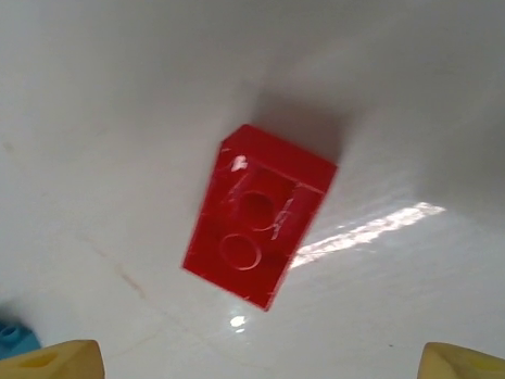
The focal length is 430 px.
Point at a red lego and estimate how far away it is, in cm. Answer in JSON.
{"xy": [259, 216], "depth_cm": 12.1}
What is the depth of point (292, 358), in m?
0.17
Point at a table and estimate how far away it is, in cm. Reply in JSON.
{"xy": [452, 59], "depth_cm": 10.7}
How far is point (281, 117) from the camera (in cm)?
12.9
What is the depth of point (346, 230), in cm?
13.8
